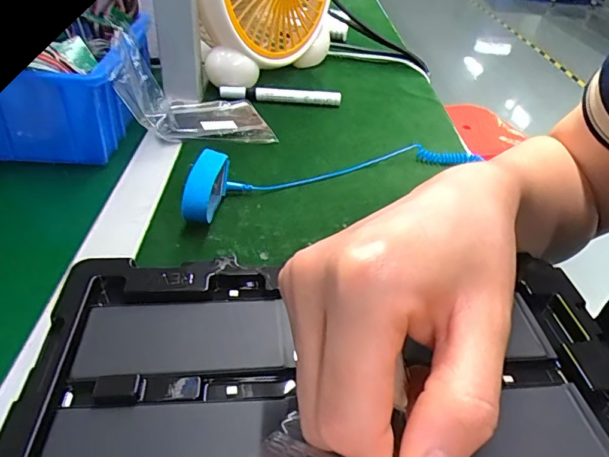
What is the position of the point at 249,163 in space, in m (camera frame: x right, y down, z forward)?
(-0.051, -0.061, 0.436)

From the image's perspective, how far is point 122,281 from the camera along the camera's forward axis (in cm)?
24.5

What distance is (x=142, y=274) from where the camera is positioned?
9.71 inches

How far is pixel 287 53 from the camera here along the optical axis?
59.7 cm

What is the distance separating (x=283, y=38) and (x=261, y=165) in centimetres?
28.4

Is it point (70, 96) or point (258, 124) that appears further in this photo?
point (258, 124)

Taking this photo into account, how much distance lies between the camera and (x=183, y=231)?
13.74 inches

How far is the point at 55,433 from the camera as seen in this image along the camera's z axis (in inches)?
7.31

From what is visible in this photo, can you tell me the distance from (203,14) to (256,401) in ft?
1.415

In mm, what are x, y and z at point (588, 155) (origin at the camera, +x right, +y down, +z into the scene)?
(190, -48, 310)

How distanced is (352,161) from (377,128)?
0.273 ft

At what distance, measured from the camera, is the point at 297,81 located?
615 mm

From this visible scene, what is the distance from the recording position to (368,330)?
127 millimetres

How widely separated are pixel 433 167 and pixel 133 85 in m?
0.293

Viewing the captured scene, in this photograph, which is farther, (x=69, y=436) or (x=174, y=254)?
(x=174, y=254)

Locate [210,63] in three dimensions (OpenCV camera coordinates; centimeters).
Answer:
(-11.0, -19.3, 54.4)

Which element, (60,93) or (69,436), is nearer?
(69,436)

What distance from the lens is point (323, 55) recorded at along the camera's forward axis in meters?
0.674

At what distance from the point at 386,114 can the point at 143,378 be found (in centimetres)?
44.0

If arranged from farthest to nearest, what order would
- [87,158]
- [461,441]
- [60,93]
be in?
[87,158] > [60,93] > [461,441]

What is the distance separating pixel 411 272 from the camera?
133mm

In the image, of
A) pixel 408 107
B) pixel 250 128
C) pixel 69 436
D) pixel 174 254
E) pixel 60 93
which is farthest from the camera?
pixel 408 107

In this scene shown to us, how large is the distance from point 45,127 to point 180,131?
0.366 feet
